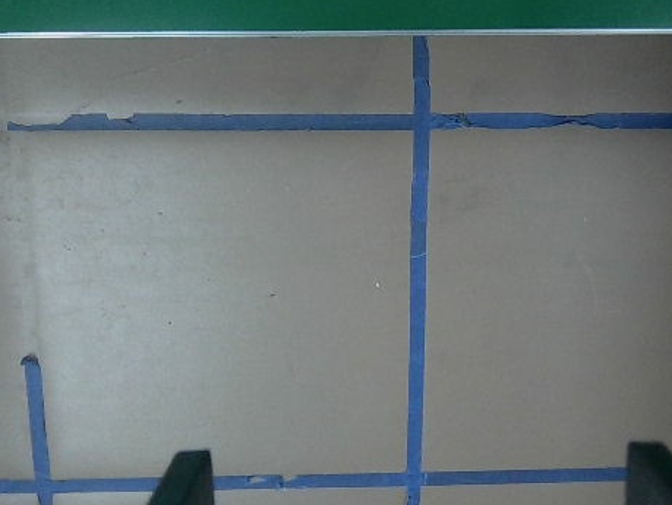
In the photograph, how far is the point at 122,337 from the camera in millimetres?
446

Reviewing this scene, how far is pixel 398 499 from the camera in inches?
18.63

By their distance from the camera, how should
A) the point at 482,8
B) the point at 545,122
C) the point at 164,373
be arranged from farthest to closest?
the point at 164,373, the point at 545,122, the point at 482,8

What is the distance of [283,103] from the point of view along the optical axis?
1.348 feet

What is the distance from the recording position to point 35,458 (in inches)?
18.31

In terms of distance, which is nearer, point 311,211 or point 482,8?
point 482,8

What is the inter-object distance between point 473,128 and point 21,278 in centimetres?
29.9

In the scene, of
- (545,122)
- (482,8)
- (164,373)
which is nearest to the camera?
(482,8)

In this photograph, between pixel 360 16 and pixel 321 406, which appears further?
pixel 321 406

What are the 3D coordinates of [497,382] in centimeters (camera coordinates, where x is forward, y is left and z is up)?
(45.3, -10.7, -8.7)

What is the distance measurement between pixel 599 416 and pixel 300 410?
0.661ft

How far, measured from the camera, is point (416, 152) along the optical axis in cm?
41.8

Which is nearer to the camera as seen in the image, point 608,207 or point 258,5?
point 258,5

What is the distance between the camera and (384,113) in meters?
0.412

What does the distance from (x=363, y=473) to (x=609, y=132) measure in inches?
10.87

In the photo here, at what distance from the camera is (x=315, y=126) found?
41.4cm

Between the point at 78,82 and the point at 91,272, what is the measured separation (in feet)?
0.387

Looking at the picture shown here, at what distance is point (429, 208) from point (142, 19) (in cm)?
20.0

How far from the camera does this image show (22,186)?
0.424 m

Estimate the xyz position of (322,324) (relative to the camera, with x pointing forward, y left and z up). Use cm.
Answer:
(44.4, 0.8, -4.6)

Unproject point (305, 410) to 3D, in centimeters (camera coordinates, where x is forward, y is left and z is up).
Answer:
(45.8, 2.0, -10.5)

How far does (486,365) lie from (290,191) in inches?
6.80

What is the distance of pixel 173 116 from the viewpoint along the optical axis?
1.354ft
